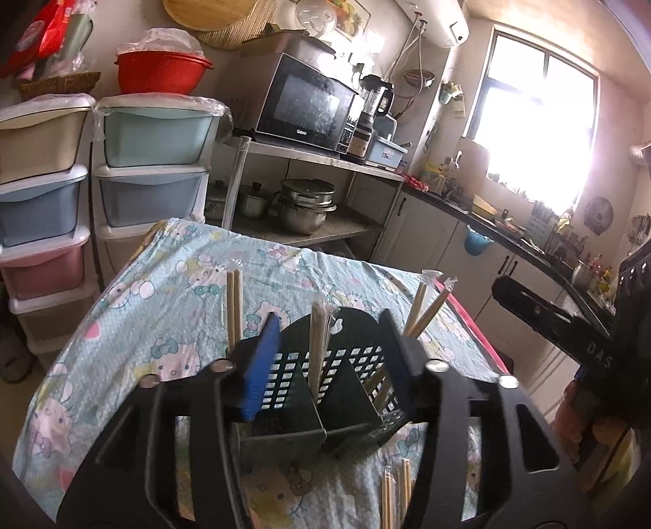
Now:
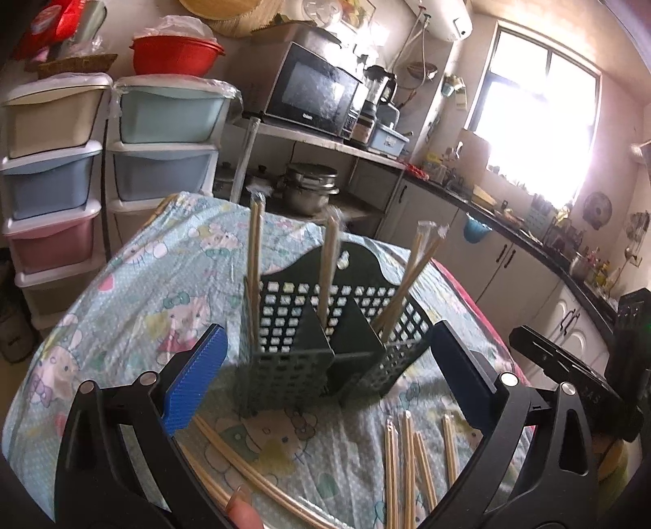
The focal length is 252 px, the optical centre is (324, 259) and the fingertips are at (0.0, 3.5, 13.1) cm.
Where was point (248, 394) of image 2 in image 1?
[241, 461]
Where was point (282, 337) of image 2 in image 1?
[273, 397]
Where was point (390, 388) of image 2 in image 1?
[389, 438]
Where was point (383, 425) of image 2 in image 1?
[381, 476]
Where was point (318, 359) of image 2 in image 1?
[309, 437]
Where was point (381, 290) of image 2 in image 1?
[379, 348]
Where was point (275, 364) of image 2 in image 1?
[265, 444]
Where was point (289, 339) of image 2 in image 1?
[281, 398]
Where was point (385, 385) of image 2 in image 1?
[383, 435]
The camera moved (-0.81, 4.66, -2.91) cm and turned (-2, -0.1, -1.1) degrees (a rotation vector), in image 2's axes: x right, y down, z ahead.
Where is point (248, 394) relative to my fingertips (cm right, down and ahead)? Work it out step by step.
In image 1: (241, 461)
Lens distortion: too large to triangulate
Depth by eye ≈ 18.6 cm
Right of the camera ≈ -6.5 cm
Down from the camera ≈ 11.5 cm
From the fingertips = (right, down, depth) - fingertips = (-6.5, 11.5, 18.6) - (0.0, 3.5, 13.1) = (-6.5, 8.0, 5.5) cm
Between the fingers? no
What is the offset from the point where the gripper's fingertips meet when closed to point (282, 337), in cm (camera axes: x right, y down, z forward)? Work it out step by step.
In image 1: (273, 397)
Lens distortion: too large to triangulate
Depth by eye ≈ 25.4 cm
Right of the camera ≈ -4.4 cm
Down from the camera ≈ 8.2 cm
From the fingertips = (right, down, depth) - fingertips = (-4.4, 8.2, 25.4) - (0.0, 3.5, 13.1) = (-4.4, 4.7, 12.3) cm
Between the fingers? no
